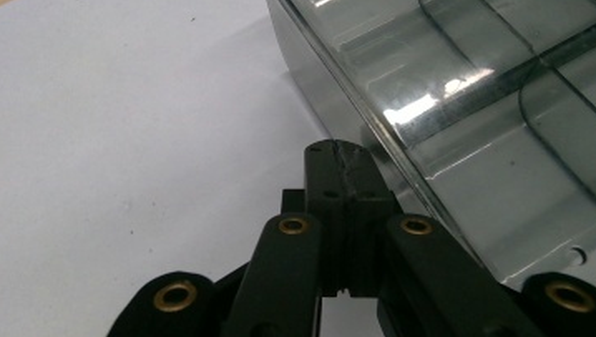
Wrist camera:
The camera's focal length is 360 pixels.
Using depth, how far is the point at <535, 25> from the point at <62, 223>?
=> Measured in 3D, the distance from the point at <535, 25> to the point at <62, 223> is 20.1cm.
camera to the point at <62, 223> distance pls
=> Along the camera's viewing axis, the point at <62, 223> is 13.3cm out.
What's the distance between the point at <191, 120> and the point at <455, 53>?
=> The segment joining the point at <191, 120> and the point at <455, 53> has a length of 10.9cm.
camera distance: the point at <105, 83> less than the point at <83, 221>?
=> nope
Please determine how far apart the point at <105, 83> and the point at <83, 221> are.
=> Measured point to point, the point at <105, 83> and the point at <83, 221> are 6.1cm apart.
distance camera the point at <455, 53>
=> From the viewpoint of this photo, the point at <455, 53> is 14.2cm away.
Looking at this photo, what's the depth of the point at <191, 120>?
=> The distance from the camera to the point at <191, 120> is 14.3cm.
